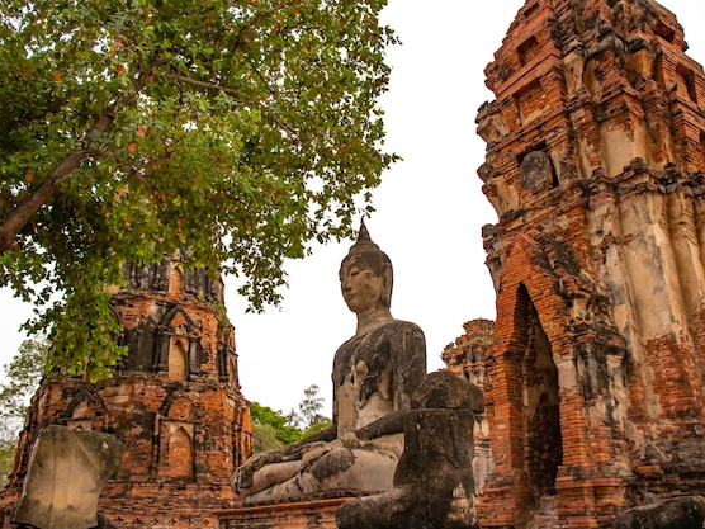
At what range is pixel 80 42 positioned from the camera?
6.80 meters

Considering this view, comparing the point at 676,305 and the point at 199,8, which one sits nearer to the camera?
the point at 199,8

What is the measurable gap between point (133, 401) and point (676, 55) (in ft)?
60.6

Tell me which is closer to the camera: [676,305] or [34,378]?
[676,305]

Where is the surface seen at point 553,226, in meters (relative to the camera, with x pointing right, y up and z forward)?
(3.43, 0.65, 10.98)

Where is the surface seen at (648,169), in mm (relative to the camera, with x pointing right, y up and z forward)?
(4641, 1490, 10086)

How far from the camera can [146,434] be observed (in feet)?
69.9

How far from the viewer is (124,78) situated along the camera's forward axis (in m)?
6.14

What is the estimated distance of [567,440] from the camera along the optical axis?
8.93m

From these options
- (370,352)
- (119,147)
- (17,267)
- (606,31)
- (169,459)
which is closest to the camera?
(370,352)

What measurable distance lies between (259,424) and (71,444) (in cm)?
3862

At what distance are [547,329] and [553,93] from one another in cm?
453

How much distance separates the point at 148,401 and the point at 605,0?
17841mm

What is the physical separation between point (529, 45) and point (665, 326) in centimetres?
628

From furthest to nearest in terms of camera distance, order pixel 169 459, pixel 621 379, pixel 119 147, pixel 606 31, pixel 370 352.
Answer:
pixel 169 459
pixel 606 31
pixel 621 379
pixel 119 147
pixel 370 352

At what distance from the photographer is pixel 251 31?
7.98 meters

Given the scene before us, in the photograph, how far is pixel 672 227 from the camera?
1017 cm

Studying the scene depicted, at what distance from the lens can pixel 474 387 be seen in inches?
152

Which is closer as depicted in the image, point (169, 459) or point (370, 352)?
point (370, 352)

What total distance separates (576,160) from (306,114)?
4942 millimetres

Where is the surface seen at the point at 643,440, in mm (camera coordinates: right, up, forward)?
(4035, -2444, 8922)

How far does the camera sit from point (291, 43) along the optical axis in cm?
834

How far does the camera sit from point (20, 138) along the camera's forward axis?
23.5 ft
